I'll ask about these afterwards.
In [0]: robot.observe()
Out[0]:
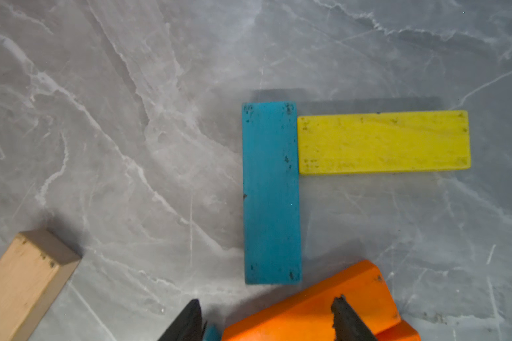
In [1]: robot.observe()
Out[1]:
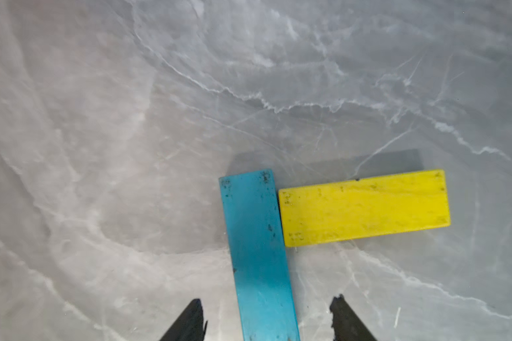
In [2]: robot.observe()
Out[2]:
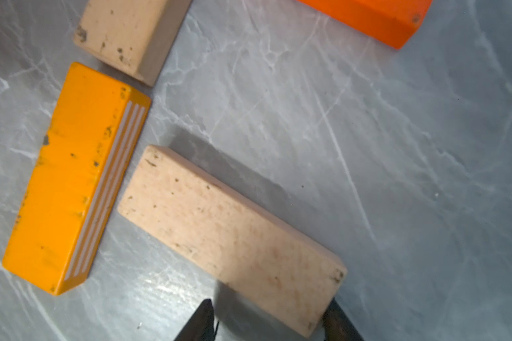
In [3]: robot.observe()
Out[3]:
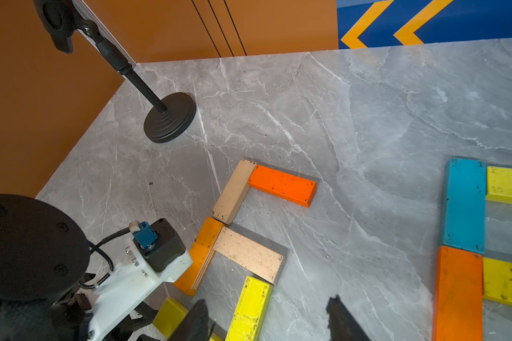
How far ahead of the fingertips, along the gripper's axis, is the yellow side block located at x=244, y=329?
8 cm
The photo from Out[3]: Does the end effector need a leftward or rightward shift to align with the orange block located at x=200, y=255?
left
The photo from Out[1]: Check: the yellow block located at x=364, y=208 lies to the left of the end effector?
no
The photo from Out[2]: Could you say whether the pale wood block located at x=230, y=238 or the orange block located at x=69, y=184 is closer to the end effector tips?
the pale wood block
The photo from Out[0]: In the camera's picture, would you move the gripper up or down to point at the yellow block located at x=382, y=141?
up
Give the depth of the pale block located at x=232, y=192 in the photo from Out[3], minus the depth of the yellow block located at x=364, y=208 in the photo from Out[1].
18 cm
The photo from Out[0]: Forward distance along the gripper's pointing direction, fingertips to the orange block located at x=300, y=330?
1 cm
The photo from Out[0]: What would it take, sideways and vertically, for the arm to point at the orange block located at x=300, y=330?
2 cm right; 3 cm down
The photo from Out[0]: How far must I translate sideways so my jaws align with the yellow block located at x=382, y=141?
6 cm right
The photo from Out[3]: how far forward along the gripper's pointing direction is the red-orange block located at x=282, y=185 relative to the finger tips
19 cm
